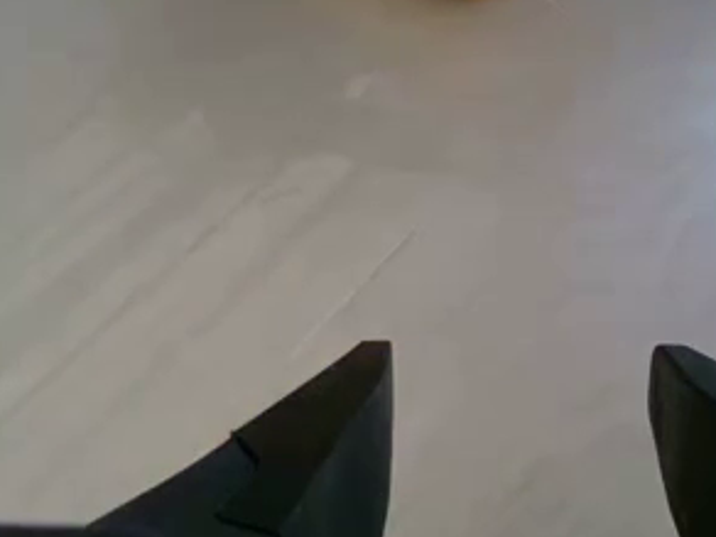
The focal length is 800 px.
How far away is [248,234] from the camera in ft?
0.86

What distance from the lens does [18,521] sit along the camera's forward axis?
0.718ft

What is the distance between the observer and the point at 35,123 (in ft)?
0.84

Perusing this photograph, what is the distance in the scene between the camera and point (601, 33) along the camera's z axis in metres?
0.33

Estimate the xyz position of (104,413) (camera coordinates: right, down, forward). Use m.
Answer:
(-0.071, 0.041, 0.233)

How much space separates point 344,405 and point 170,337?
16.9cm

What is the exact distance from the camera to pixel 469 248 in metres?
0.28

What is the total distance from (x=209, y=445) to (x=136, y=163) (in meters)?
0.09

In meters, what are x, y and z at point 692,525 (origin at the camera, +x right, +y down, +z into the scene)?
(0.038, 0.029, 0.089)

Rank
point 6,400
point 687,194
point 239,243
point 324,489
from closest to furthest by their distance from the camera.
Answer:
point 324,489
point 6,400
point 239,243
point 687,194

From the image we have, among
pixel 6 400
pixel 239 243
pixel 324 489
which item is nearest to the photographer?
pixel 324 489

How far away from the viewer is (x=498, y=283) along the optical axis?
27.9cm

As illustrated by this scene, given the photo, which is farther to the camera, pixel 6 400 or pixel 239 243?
pixel 239 243

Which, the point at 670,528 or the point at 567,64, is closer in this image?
the point at 670,528

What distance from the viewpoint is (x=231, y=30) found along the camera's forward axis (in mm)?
287

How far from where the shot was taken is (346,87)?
291 millimetres

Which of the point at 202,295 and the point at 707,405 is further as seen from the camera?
the point at 202,295

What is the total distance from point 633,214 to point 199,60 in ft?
0.57

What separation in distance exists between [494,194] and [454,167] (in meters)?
0.02

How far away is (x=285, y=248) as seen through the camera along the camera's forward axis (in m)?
0.26

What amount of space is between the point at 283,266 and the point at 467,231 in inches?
2.67

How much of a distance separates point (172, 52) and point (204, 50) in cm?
1.1

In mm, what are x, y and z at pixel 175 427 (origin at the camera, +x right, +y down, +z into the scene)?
(-52, 46, 236)
